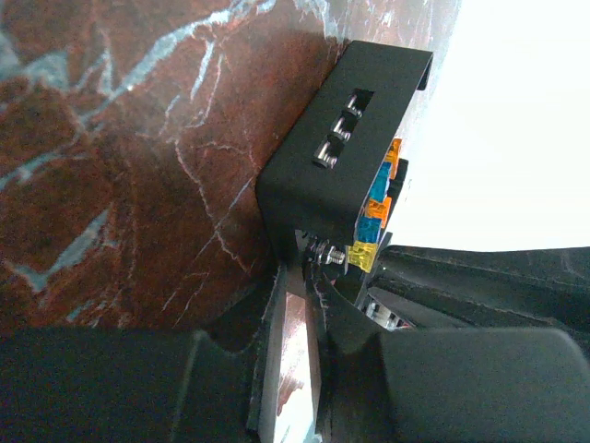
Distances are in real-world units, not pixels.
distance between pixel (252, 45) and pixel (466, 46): 64.1 centimetres
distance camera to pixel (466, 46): 59.6 centimetres
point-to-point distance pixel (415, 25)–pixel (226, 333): 26.3 centimetres
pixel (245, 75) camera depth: 8.6 centimetres
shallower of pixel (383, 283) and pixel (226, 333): pixel (226, 333)
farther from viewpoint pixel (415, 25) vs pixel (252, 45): pixel (415, 25)
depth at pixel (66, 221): 5.5 centimetres
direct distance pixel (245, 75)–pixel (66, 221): 5.2 centimetres
